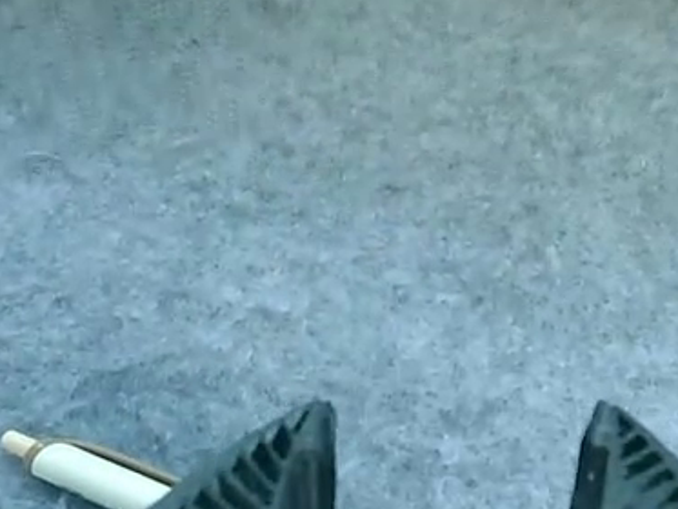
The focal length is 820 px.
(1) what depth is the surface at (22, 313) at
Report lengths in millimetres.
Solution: 255 mm
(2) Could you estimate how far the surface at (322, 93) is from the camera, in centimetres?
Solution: 30.7 cm
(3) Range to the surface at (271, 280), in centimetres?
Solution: 25.7 cm
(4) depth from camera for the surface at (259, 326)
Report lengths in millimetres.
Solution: 248 mm
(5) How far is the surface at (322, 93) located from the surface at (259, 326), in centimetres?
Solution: 10.2 cm
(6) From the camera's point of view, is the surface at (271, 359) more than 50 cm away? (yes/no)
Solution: no
